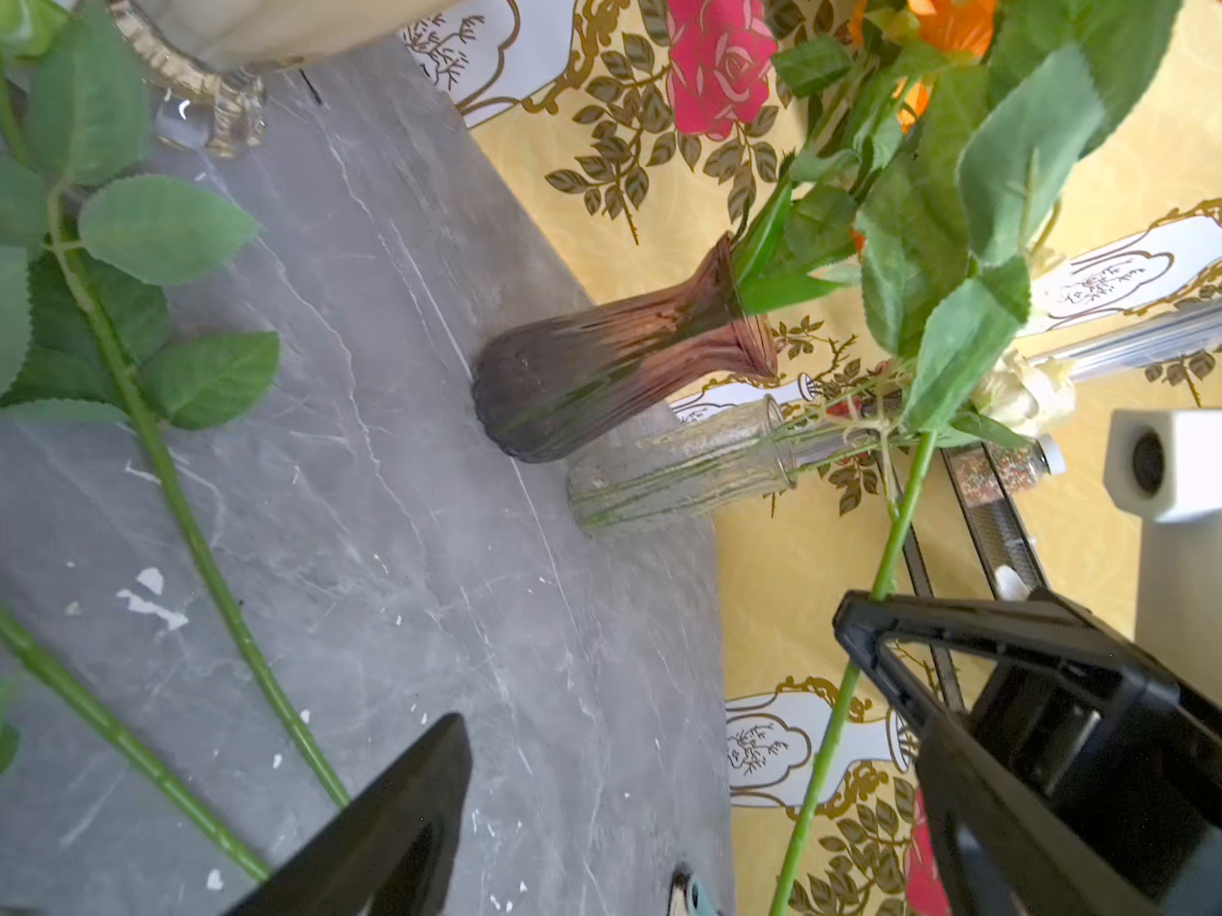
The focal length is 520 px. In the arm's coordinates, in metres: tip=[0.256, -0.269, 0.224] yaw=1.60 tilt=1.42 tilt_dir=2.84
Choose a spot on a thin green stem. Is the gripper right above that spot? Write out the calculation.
Thin green stem: pixel (927, 442)
Going straight down, the gripper lands at: (64, 831)
Offset right in the picture: about 0.059 m
Offset up in the picture: about 0.094 m
Picture right, in the arm's axes = (cos(yaw), sin(yaw)) = (cos(1.60), sin(1.60)) = (-0.029, 1.000)
Picture up, in the arm's axes = (-sin(yaw), cos(yaw)) = (-1.000, -0.029)
Move = offset right * picture right + offset up * picture up = 0.059 * (-0.029, 1.000) + 0.094 * (-1.000, -0.029) = (-0.096, 0.056) m
New position = tip + move = (0.256, -0.269) + (-0.096, 0.056) = (0.160, -0.213) m
Distance to move = sqrt((-0.096)^2 + 0.056^2) = 0.111 m
Lined up (within 0.02 m)? 0.111 >= 0.02, so no
